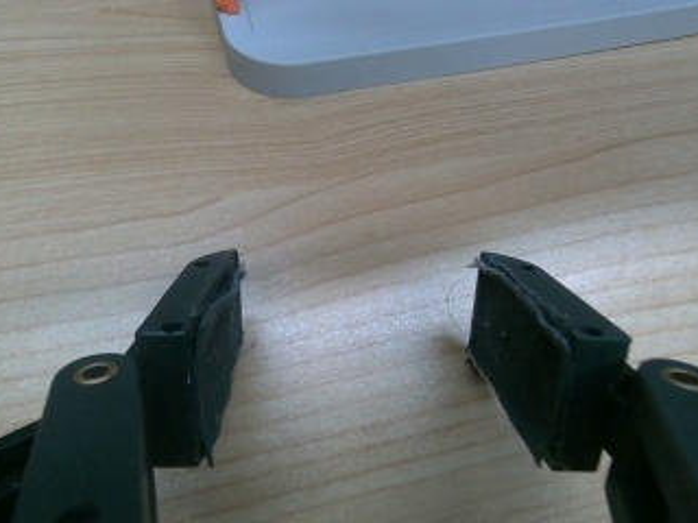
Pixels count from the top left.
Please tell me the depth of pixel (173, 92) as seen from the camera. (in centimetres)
15

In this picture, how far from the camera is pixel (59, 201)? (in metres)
0.12

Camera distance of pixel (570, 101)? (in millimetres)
159

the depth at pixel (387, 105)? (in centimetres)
15

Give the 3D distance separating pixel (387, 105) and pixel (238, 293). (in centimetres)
9

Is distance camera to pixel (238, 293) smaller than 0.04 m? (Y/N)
N

